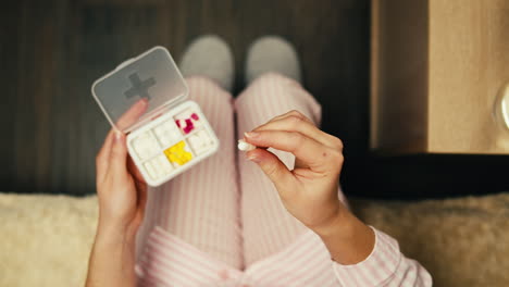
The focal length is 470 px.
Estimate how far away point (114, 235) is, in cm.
39.4
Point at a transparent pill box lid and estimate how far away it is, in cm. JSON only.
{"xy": [138, 88], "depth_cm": 41.4}
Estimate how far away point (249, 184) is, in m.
0.468
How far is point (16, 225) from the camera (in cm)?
50.6
